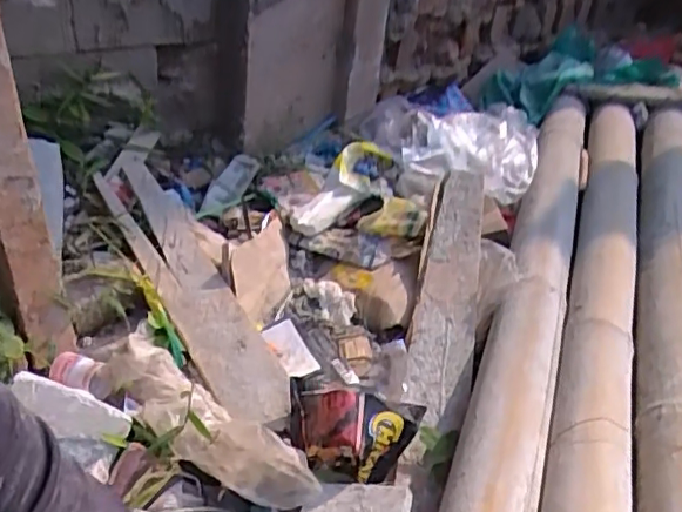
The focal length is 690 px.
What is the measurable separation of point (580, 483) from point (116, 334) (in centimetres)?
50.7

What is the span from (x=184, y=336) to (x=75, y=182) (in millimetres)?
371

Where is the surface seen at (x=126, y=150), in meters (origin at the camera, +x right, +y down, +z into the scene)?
(-0.324, -0.159, 1.039)

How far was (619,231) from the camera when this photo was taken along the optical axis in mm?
959

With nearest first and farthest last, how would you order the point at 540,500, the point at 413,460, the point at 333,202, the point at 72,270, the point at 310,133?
the point at 540,500 → the point at 413,460 → the point at 72,270 → the point at 333,202 → the point at 310,133

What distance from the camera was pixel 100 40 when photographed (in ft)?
3.483

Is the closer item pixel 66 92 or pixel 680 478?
pixel 680 478

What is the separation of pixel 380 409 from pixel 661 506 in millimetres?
267

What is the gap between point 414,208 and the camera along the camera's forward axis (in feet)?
3.182

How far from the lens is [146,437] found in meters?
0.668

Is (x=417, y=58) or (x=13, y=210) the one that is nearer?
(x=13, y=210)

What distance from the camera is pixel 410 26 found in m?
1.145

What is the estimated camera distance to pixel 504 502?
593mm

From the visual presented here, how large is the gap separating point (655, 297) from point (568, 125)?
45.3 centimetres

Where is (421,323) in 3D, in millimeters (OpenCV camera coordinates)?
(98, 82, 838)

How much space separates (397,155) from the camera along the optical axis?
0.995 metres

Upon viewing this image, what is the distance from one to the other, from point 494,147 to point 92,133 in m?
0.619

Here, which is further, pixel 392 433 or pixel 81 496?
pixel 392 433

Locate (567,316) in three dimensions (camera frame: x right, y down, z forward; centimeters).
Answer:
(26.8, 7.2, 82.2)

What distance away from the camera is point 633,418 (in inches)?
28.85

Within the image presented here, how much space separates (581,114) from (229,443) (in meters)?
0.927

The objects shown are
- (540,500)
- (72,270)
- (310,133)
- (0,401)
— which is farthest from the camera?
(310,133)

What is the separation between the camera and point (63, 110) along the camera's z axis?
1.026 meters
